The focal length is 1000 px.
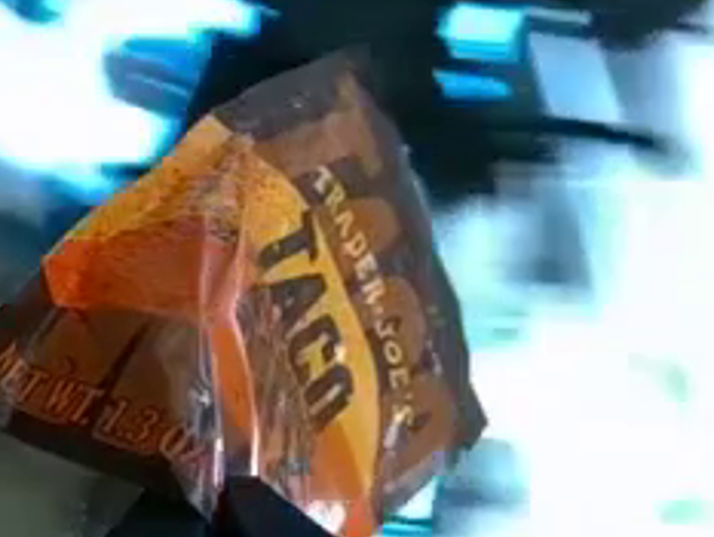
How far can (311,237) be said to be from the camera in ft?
0.43

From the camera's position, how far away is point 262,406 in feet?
0.38

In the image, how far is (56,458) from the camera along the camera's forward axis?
0.335 ft

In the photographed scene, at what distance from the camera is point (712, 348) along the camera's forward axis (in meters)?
2.29

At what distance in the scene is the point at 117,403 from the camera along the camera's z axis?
10.3 cm

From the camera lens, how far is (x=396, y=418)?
5.43 inches

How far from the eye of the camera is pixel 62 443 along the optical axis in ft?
0.34

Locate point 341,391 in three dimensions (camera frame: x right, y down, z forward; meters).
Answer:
(-0.002, 0.016, 0.130)

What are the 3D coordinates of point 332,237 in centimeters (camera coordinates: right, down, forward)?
(-0.4, -0.4, 13.5)

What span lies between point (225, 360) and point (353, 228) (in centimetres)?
3.5

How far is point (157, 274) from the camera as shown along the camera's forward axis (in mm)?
110

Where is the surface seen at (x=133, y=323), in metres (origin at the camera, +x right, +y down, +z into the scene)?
(-0.024, 0.006, 0.107)

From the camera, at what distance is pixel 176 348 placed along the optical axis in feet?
0.34
